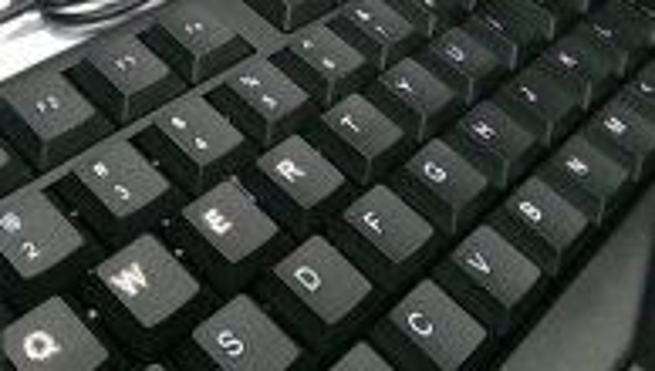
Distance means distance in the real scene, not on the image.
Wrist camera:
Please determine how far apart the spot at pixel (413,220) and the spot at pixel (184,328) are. About 4.9 centimetres
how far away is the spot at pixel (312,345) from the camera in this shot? About 12.6 centimetres
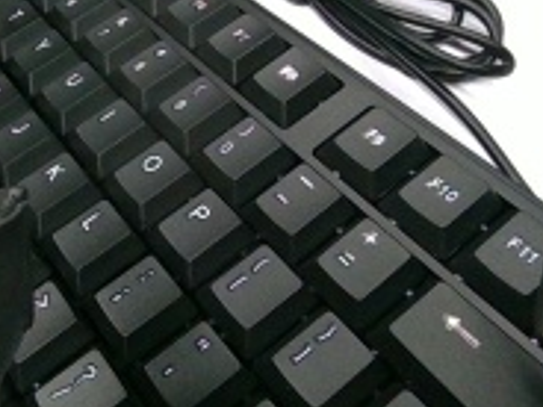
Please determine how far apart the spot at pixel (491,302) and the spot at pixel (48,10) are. About 14.7 centimetres
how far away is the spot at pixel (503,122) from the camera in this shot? About 16.7 centimetres
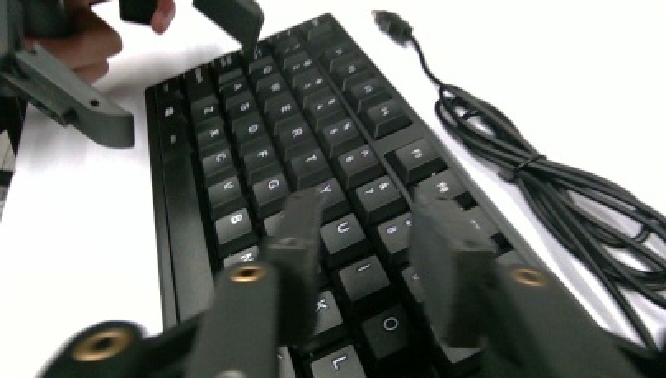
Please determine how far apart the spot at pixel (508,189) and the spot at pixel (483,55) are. About 9.7 centimetres
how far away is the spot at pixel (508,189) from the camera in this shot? About 15.5 centimetres
